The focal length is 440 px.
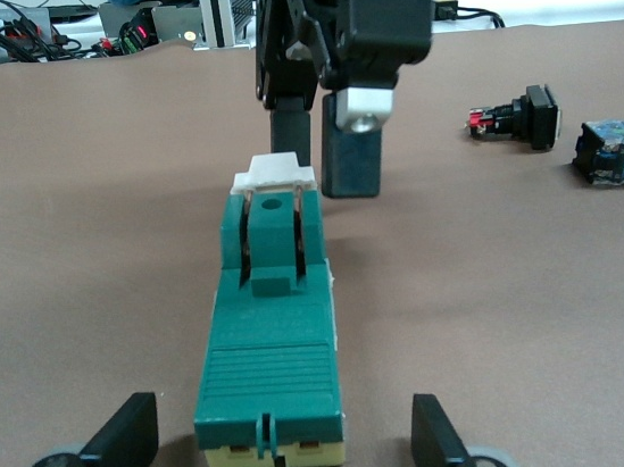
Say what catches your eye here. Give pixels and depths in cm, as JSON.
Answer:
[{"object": "white lever", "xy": [273, 176], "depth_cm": 20.4}]

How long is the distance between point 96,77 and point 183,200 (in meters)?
0.369

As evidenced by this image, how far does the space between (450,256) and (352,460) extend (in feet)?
0.404

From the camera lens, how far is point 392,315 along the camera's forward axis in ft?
0.638

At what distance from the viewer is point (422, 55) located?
15.6cm

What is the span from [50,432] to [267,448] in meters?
0.086

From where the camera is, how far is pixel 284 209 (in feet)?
0.600

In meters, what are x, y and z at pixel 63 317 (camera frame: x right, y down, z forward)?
(-0.116, 0.039, 0.202)

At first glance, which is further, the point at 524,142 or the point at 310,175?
the point at 524,142

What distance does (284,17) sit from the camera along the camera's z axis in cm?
21.5

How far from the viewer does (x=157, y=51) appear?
66.0 cm

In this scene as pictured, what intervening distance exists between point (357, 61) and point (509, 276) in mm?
127

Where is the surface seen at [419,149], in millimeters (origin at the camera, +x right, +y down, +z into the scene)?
(83, -64, 340)

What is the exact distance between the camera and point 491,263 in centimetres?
22.2

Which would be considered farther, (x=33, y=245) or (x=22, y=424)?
(x=33, y=245)

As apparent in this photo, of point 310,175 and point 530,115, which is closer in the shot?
point 310,175

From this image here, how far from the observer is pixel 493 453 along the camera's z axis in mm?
136

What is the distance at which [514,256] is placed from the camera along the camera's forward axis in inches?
8.90
